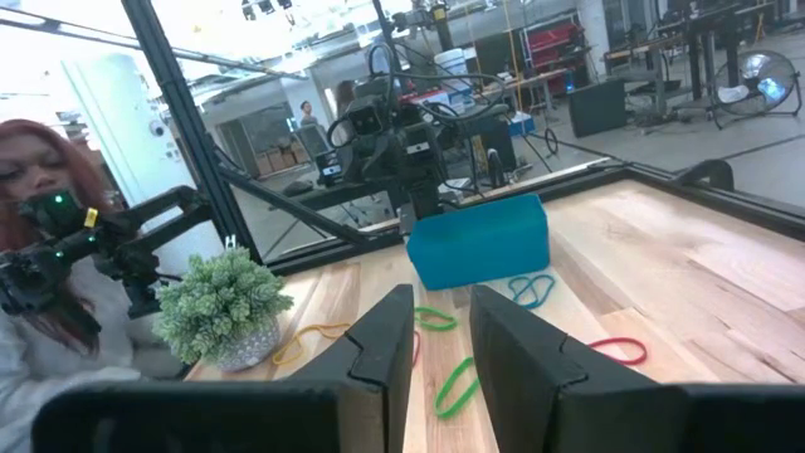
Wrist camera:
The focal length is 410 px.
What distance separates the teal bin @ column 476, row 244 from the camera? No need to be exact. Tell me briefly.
Maybe 51 centimetres.
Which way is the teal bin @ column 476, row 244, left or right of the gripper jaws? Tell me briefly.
Should be right.
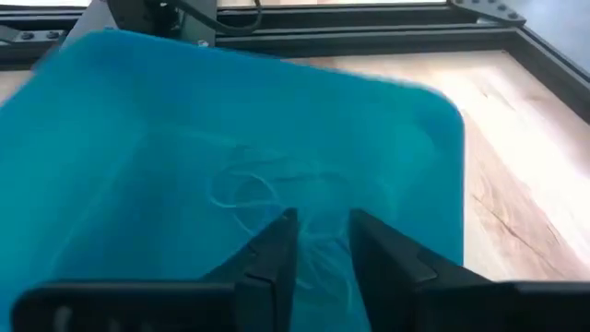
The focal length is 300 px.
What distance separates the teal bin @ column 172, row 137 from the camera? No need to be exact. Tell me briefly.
Maybe 20 centimetres.
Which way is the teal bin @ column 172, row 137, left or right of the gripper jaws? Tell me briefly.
Should be left.
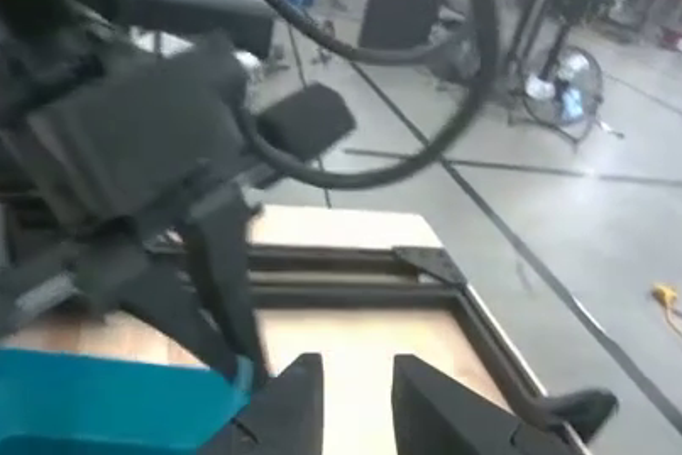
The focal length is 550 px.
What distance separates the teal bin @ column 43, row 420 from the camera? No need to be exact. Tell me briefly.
Maybe 33 centimetres.
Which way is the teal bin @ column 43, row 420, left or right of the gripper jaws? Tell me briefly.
Should be left.
